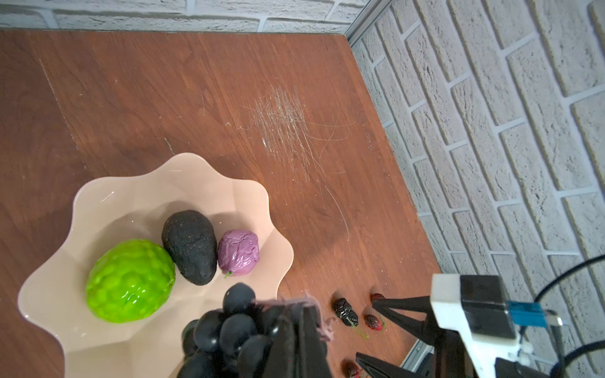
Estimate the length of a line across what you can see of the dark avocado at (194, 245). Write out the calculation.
Actual size ≈ 8.7 cm
Opposite edges: (173, 213), (214, 275)
Size in pixels = sqrt((214 - 173)^2 + (275 - 213)^2) = 74 px
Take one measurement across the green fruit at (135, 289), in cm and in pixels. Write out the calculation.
Actual size ≈ 7.2 cm
Opposite edges: (106, 252), (153, 312)
Size in pixels = sqrt((153 - 106)^2 + (312 - 252)^2) = 76 px
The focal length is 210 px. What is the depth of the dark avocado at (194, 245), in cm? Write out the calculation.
Depth = focal length * actual size / size in pixels = 210 * 8.7 / 74 = 24.7 cm
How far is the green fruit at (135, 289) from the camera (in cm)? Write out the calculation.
Depth = focal length * actual size / size in pixels = 210 * 7.2 / 76 = 19.9 cm
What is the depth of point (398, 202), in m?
0.561
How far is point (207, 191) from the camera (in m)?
0.306
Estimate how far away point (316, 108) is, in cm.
46.9
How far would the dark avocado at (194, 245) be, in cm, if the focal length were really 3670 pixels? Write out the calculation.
Depth = focal length * actual size / size in pixels = 3670 * 8.7 / 74 = 431.5 cm
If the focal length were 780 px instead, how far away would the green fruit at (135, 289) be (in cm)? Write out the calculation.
Depth = focal length * actual size / size in pixels = 780 * 7.2 / 76 = 73.9 cm
